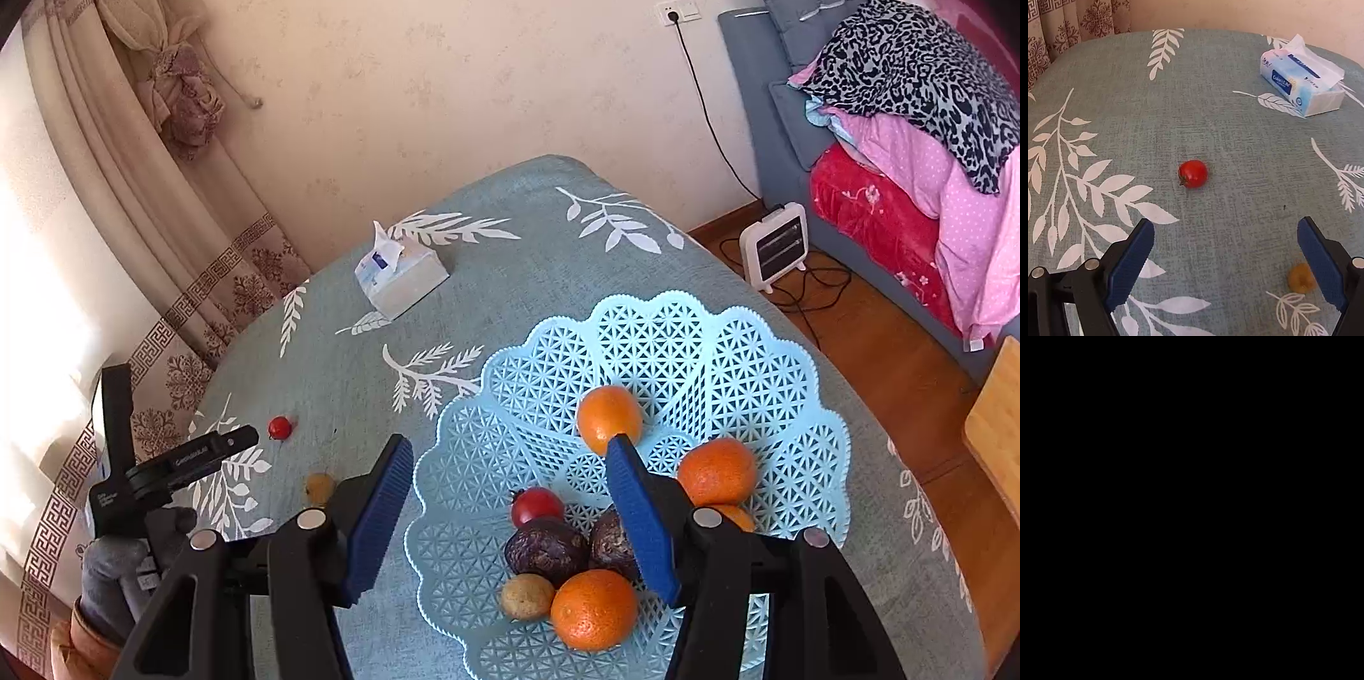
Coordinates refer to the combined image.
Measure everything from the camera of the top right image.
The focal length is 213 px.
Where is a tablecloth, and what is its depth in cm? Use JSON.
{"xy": [1228, 128], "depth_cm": 25.5}
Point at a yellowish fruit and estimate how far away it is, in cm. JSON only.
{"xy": [1299, 277], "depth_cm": 14.7}
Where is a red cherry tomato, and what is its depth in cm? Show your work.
Location: (1192, 173)
Opposite edges: (1178, 174), (1208, 174)
Apparent size = 1208 - 1178 = 30 px
Actual size ≈ 2.8 cm
Distance from the camera = focal length × actual size / apparent size = 213 × 2.8 / 30 = 19.9 cm
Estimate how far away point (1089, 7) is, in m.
0.420
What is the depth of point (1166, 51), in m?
0.337
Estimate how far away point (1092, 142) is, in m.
0.215
